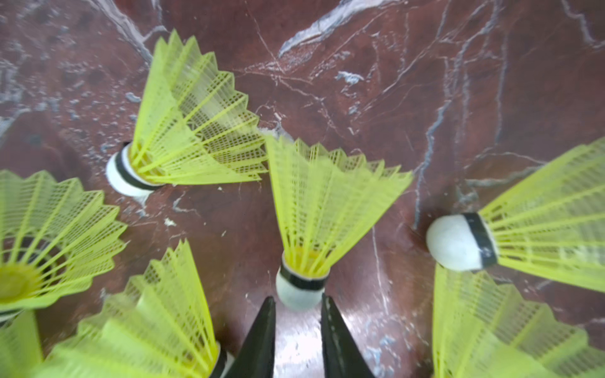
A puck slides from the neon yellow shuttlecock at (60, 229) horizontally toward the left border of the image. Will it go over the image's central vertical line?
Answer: No.
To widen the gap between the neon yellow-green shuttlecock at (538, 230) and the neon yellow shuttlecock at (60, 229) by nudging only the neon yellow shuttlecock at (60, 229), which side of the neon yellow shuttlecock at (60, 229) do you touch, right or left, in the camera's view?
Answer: Right.
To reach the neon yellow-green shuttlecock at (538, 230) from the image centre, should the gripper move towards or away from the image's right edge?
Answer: Towards.
